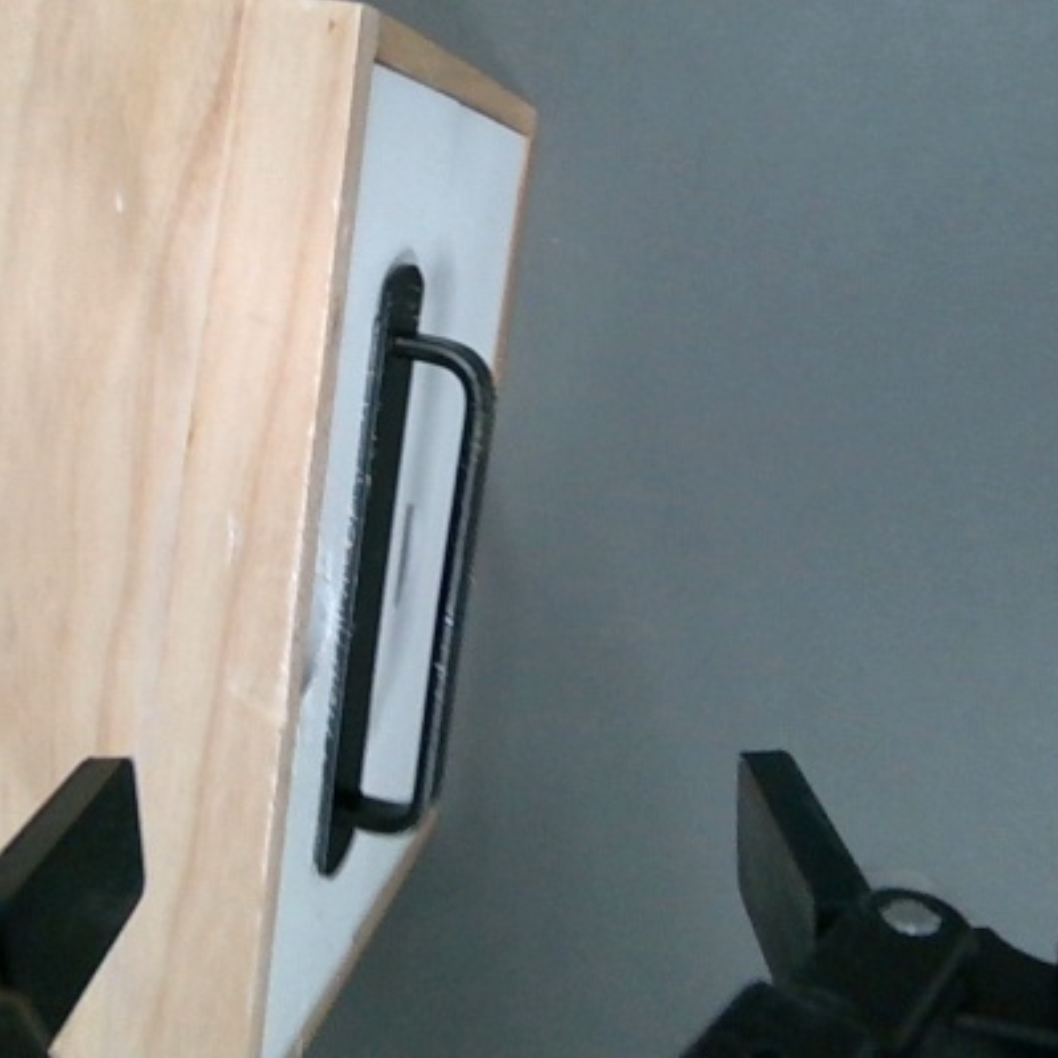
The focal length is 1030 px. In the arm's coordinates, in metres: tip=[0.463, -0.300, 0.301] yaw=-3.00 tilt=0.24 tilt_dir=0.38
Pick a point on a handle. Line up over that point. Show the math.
Handle: pixel (353, 812)
Going straight down, the gripper lands at: (645, 469)
Error right in the picture ≈ -0.079 m
Error up in the picture ≈ -0.088 m
Picture right, in the arm's axes = (cos(yaw), sin(yaw)) = (cos(-3.00), sin(-3.00)) = (-0.990, -0.141)
Picture up, in the arm's axes = (-sin(yaw), cos(yaw)) = (0.141, -0.990)
Move = error right × picture right + error up × picture up = -0.079 × (-0.990, -0.141) + (-0.088) × (0.141, -0.990) = (0.066, 0.098) m
Goal = tip + move = (0.463, -0.300) + (0.066, 0.098) = (0.529, -0.202) m
Length of the move = √(0.066² + 0.098²) = 0.118 m
Lined up to begin with (within 0.02 m)? 0.118 ≥ 0.02, so no
